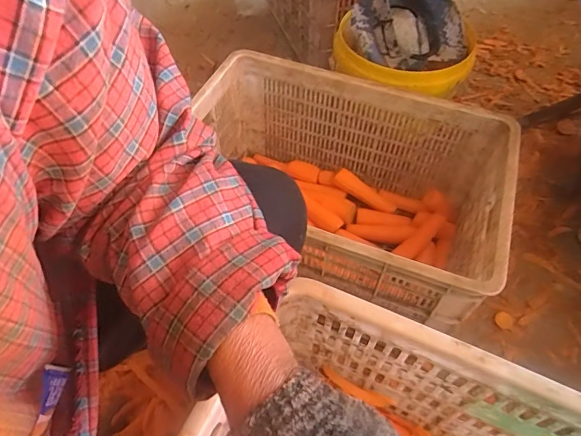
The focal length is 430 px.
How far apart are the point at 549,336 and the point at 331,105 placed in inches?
21.78

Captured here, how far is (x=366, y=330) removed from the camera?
45.0 cm

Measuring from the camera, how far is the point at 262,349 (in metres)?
0.226

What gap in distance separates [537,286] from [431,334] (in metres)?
0.486

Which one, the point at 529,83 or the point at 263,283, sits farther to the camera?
the point at 529,83

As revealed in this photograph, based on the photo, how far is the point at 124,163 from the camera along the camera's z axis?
0.250 meters

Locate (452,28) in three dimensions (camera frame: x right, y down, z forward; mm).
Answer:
(299, -349, 788)

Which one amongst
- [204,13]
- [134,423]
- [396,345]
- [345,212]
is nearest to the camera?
[396,345]

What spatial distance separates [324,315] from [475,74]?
0.864 metres

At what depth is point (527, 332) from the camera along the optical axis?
747mm

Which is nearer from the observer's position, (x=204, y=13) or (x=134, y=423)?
(x=134, y=423)

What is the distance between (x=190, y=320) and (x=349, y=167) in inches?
27.20

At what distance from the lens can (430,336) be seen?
421 mm

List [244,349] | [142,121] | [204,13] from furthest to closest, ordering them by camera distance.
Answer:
[204,13] > [142,121] > [244,349]

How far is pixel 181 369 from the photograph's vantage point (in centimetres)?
22.5

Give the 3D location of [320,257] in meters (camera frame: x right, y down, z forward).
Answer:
(0.042, 0.055, 0.601)

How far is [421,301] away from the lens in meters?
0.586

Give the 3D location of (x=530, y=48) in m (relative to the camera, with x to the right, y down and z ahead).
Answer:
(0.634, -0.447, 1.131)

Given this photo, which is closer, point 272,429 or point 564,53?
point 272,429

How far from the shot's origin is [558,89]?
106.6cm

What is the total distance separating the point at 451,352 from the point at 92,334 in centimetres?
32.5

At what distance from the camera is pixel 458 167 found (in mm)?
774

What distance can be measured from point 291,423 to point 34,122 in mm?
176
